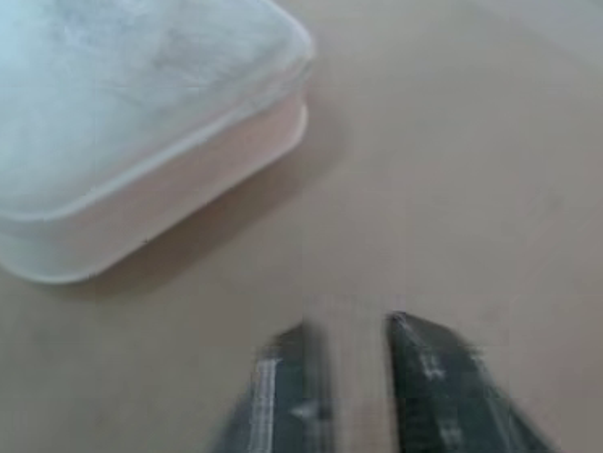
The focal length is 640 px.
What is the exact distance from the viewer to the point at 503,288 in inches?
5.44

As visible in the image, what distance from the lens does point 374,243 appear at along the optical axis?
0.14m

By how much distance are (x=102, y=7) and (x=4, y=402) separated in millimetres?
84

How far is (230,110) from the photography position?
128 millimetres

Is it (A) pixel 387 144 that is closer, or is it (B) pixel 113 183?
(B) pixel 113 183

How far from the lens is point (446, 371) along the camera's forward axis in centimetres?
7.5

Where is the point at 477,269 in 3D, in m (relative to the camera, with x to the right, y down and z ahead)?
(0.039, 0.010, 0.140)

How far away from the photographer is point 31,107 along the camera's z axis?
4.77 inches

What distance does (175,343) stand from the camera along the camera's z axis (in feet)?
0.41

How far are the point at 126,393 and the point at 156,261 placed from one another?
3.0 cm

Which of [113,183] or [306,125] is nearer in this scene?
[113,183]

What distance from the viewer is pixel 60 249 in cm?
11.8

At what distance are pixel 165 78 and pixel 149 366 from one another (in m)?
0.06

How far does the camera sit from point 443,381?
0.07m

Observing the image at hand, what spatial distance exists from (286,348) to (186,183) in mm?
58

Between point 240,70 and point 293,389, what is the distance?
77 mm

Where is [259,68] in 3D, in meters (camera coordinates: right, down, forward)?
(-0.009, -0.032, 0.132)

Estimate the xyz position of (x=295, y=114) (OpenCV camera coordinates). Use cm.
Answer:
(-0.1, -2.5, 14.4)

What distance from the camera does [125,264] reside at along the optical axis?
0.436 feet
